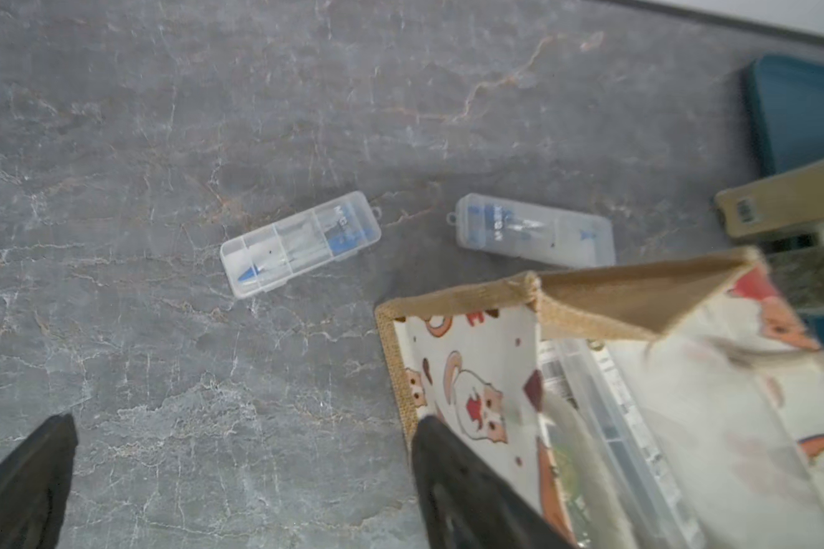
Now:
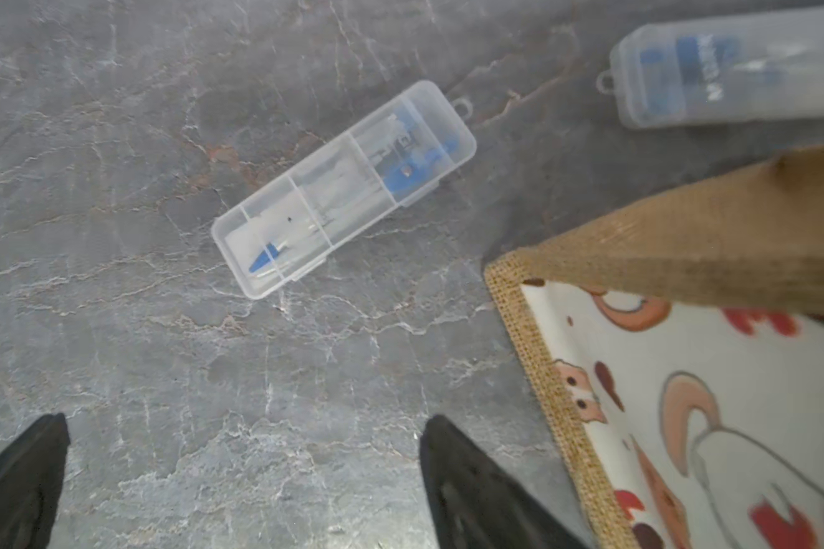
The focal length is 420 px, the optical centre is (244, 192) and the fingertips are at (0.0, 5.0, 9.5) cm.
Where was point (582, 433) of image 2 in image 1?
[414, 413]
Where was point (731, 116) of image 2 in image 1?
[507, 251]
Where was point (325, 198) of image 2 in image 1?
[292, 245]
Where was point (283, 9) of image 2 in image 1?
[283, 127]
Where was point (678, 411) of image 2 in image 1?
[450, 370]
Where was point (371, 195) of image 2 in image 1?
[319, 250]
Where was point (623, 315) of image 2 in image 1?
[436, 329]
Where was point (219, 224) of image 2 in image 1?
[225, 245]
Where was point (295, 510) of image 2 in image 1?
[239, 443]
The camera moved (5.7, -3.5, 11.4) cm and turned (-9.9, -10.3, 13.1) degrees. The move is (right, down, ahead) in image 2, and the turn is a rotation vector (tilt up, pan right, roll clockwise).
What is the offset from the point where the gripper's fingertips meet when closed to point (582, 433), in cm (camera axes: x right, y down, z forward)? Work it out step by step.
Match in image 1: (414, 413)
Lens distortion: small
Without the rotation = (414, 413) rotated by (9.9, 10.3, -13.1) degrees = (535, 292)
Disparity in y = 292 - 433 = -141 px
Pixels from centre = 292 - 192 = 100 px
Depth = (focal length * move down - pixels from centre * move ahead) / disparity = (420 * (-3.5) - 100 * 11.4) / (-141) = (-1470 - 1140) / (-141) = -2610 / (-141) = 18.5 cm
Right of the camera: about 15.0 cm
Down from the camera: about 10.0 cm
Offset = (right, down, depth) - fingertips = (15.0, 10.0, 18.5) - (0.0, 5.0, 9.5) = (15.0, 5.0, 9.0) cm
Between the fingers? no
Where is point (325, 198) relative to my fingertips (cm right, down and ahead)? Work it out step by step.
Match in image 1: (292, 245)
Lens distortion: small
Without the rotation = (292, 245) rotated by (9.9, 10.3, -13.1) degrees = (373, 152)
Disparity in x = 373 - 325 = 48 px
Pixels from centre = 373 - 244 = 129 px
Depth = (focal length * move right - pixels from centre * move ahead) / disparity = (420 * 5.7 - 129 * 11.4) / 48 = (2394 - 1470.6) / 48 = 923.4 / 48 = 19.2 cm
Right of the camera = (x - centre x) * depth / focal length = (325 - 244) * 19.2 / 420 = 3.7 cm
Down from the camera = (y - centre y) * depth / focal length = (198 - 192) * 19.2 / 420 = 0.3 cm
Offset = (right, down, depth) - fingertips = (3.7, 0.3, 19.2) - (0.0, 5.0, 9.5) = (3.7, -4.7, 9.7) cm
Between the fingers? no
